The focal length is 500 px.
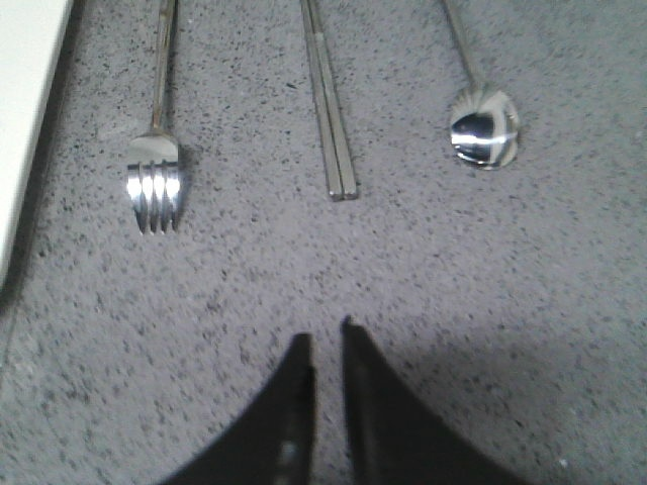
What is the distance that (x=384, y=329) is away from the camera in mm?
216

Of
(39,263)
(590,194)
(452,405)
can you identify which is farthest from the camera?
(590,194)

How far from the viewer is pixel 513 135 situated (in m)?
0.26

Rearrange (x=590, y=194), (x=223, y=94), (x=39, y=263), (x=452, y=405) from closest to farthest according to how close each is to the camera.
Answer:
(x=452, y=405), (x=39, y=263), (x=590, y=194), (x=223, y=94)

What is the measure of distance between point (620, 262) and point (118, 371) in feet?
0.75

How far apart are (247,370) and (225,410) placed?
17mm

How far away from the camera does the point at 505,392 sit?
205 mm

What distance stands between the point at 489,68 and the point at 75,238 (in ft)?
0.79

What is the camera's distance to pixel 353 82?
28.2 cm

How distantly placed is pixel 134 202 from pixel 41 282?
0.05 metres

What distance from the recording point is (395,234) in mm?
237

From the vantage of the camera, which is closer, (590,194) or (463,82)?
(590,194)

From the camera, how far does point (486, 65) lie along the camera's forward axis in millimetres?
290

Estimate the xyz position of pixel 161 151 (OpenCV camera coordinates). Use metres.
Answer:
(-0.078, -0.039, 0.245)

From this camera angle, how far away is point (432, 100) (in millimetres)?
277

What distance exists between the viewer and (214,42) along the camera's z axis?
0.29 metres

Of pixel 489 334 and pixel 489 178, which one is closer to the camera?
pixel 489 334

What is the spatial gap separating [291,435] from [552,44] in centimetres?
30.2

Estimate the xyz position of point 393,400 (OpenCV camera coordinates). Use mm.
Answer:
(12, 28, 82)

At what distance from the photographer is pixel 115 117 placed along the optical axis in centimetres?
26.6

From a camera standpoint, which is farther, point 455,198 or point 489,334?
point 455,198

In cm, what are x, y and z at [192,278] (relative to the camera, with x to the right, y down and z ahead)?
(-5.7, 2.1, 22.4)

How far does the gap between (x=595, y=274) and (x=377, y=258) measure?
10.0cm
